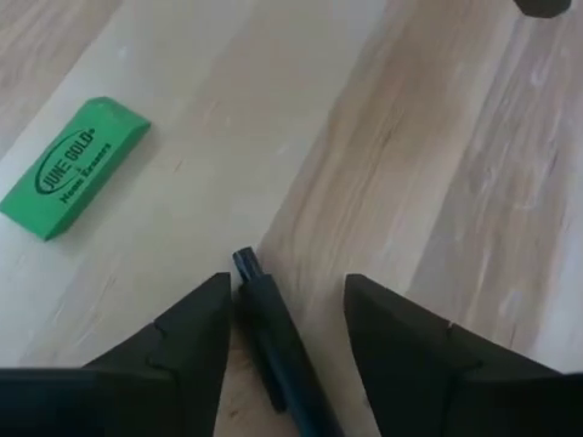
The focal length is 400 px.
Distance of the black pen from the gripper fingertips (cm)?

around 2.9 cm

